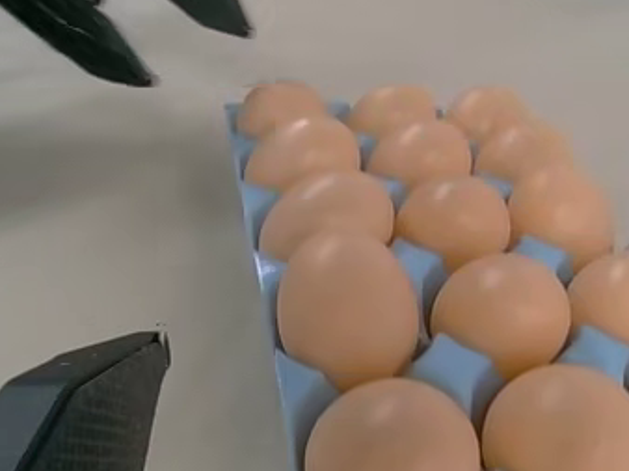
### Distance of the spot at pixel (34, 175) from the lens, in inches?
13.5 inches.

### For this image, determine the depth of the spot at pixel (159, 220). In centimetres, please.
31.9 centimetres.

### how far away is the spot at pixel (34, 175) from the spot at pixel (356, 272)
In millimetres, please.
191 millimetres.

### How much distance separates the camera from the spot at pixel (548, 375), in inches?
7.4 inches.

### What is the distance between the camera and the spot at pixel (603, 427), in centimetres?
17.6 centimetres.

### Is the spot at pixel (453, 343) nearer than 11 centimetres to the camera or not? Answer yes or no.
No.

